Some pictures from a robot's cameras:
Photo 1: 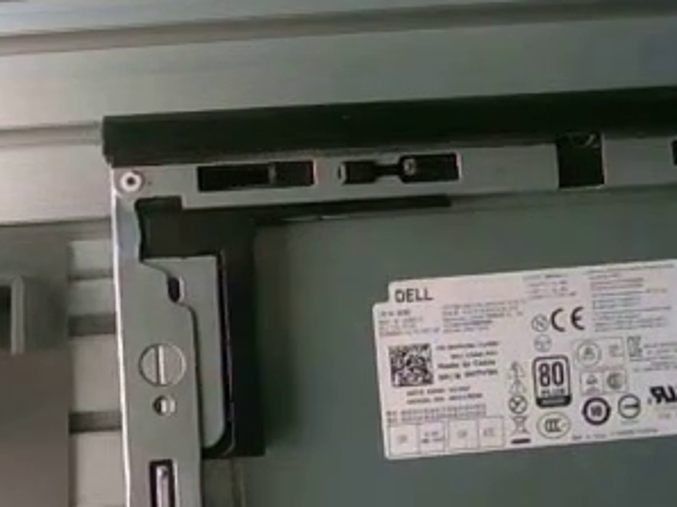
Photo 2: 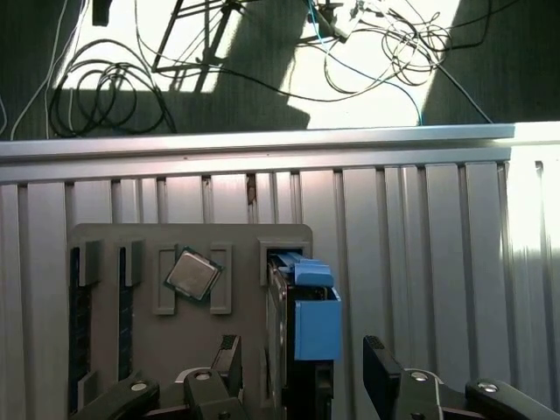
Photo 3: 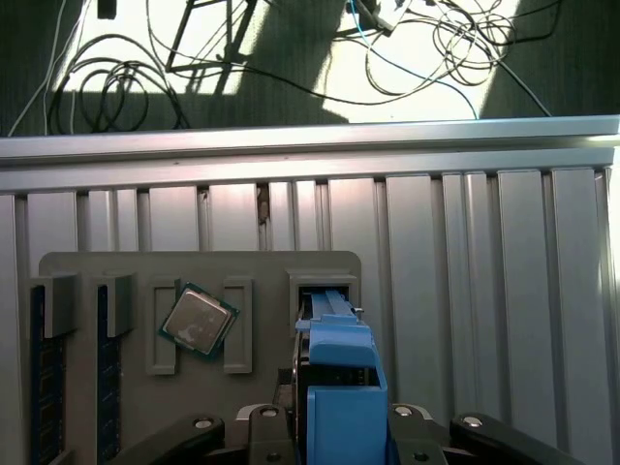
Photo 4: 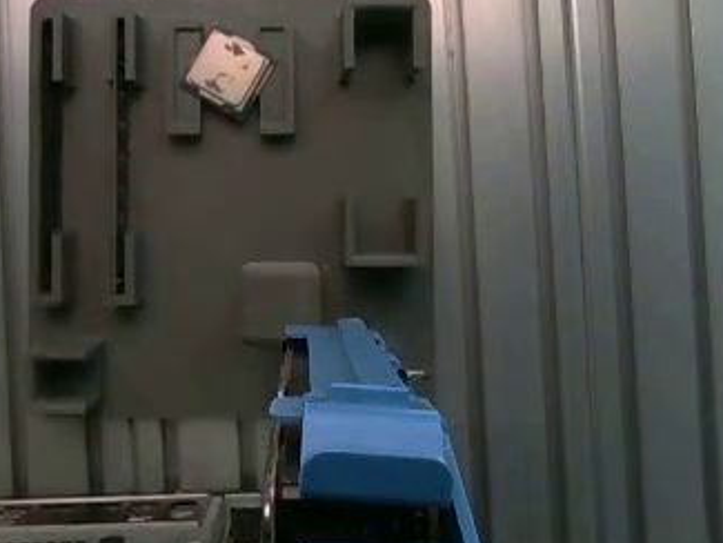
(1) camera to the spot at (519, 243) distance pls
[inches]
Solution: 18.4
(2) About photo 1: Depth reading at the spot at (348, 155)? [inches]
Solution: 8.2
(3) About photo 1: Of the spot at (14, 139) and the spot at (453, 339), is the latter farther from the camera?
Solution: nope
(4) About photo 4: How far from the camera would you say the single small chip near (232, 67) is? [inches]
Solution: 17.0
